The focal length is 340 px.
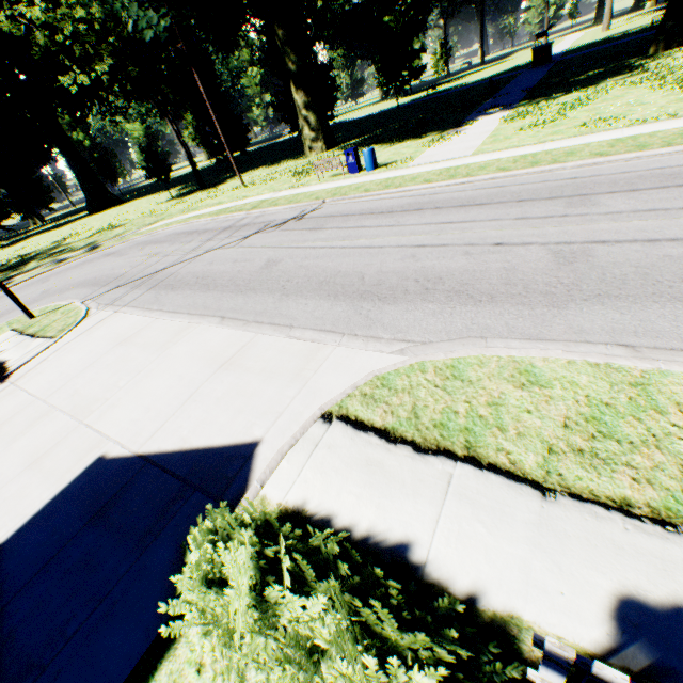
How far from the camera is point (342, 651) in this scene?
91.8 inches

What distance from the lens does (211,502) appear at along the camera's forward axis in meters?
4.41

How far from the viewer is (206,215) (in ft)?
68.6

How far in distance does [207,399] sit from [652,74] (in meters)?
25.7

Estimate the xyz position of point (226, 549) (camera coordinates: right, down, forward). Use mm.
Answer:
(-1106, 2000, 3291)

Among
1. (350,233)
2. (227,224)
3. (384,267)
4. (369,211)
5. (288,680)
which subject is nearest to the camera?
(288,680)

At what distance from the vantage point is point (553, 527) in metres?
3.07

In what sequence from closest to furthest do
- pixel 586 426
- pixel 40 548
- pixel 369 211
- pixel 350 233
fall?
1. pixel 586 426
2. pixel 40 548
3. pixel 350 233
4. pixel 369 211

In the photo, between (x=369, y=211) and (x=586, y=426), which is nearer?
(x=586, y=426)

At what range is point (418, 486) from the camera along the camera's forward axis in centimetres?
371

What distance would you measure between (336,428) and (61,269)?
2386cm

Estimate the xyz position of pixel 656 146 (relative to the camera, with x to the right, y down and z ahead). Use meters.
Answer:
(8.73, -5.39, 9.45)

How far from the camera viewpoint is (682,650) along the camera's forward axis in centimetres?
231

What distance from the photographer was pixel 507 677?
2.28 meters

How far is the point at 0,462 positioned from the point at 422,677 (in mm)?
8130

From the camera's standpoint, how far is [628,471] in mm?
3258

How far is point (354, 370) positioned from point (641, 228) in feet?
20.6

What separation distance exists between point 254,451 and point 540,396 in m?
3.83

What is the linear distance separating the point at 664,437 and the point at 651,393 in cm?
60

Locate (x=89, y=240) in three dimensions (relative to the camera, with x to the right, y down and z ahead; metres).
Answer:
(-19.61, -7.84, 26.53)

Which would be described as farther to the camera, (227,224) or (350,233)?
(227,224)

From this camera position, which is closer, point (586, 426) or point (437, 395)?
point (586, 426)

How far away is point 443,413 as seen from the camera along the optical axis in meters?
4.38
